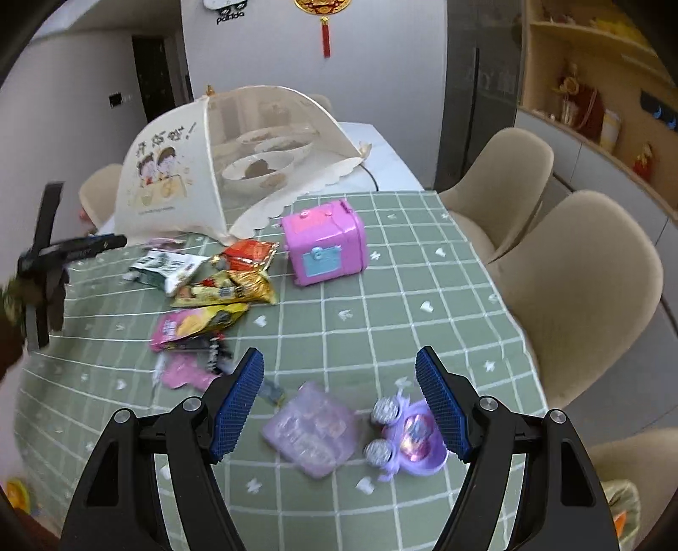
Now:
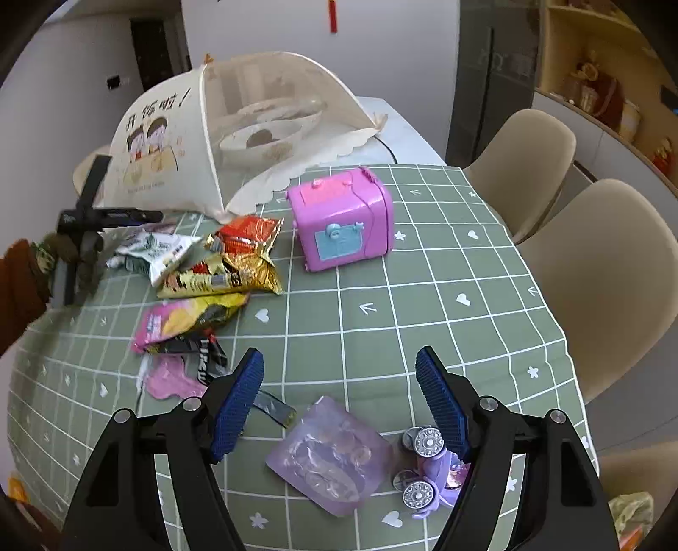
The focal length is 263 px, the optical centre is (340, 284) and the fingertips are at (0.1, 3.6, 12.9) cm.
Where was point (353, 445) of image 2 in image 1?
[332, 420]
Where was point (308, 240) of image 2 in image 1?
[297, 260]
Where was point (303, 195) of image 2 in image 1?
[292, 224]
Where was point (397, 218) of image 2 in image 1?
[372, 241]
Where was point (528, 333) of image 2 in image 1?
[485, 333]
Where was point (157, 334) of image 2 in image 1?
[172, 335]
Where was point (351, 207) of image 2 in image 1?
[331, 234]
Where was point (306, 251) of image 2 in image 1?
[296, 269]
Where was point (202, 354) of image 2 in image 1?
[212, 349]
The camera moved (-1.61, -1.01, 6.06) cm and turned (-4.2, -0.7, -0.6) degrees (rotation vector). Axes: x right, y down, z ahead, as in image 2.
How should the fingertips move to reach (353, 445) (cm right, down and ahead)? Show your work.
In image 1: (332, 420)
Lens distortion: too large to triangulate
Depth ≈ 16.9 cm
Right of the camera ≈ 1.0 cm
Down from the camera ≈ 12.0 cm
From the fingertips = (right, down, depth) − fingertips = (1.0, 12.0, 16.9) − (0.1, 3.6, 12.9) = (0.9, 8.4, 4.0) cm
Is that point where the fingertips would close? no
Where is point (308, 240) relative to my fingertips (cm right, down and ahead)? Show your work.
In image 1: (297, 260)
Lens distortion: small
Corrected for the turn = (297, 260) rotated by (4.2, 0.7, 0.6) degrees = (300, 240)
Shift in x = 300 − 308 = -8 px, too small to triangulate
Depth ≈ 23.2 cm
Right of the camera = (x − centre x) × depth ÷ focal length = (308 − 340) × 23.2 ÷ 263 = -2.8 cm
Down from the camera = (y − centre y) × depth ÷ focal length = (240 − 284) × 23.2 ÷ 263 = -3.9 cm
From the fingertips = (right, down, depth) − fingertips = (-2.8, -3.9, 23.2) − (0.1, 3.6, 12.9) = (-2.9, -7.5, 10.3) cm
Is that point where the fingertips would close? no
